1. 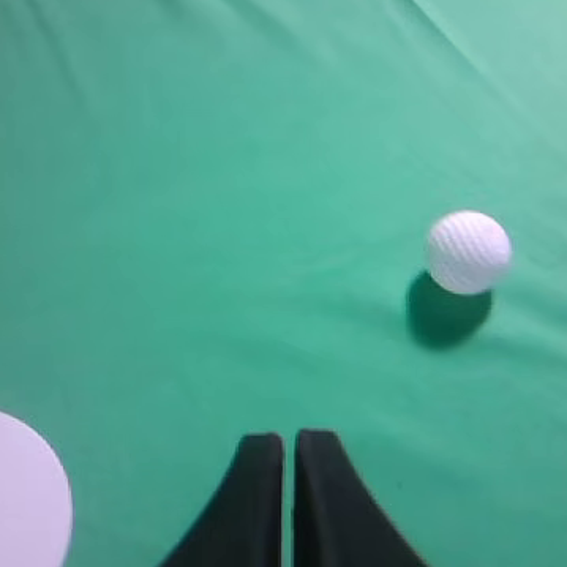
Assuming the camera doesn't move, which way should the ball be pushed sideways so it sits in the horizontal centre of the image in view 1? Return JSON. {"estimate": "left"}
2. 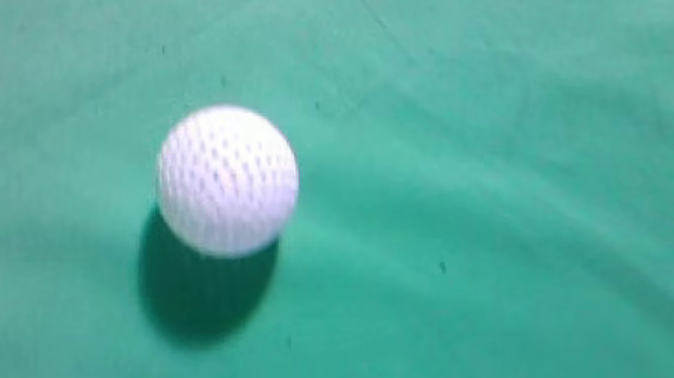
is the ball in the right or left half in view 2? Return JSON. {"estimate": "left"}
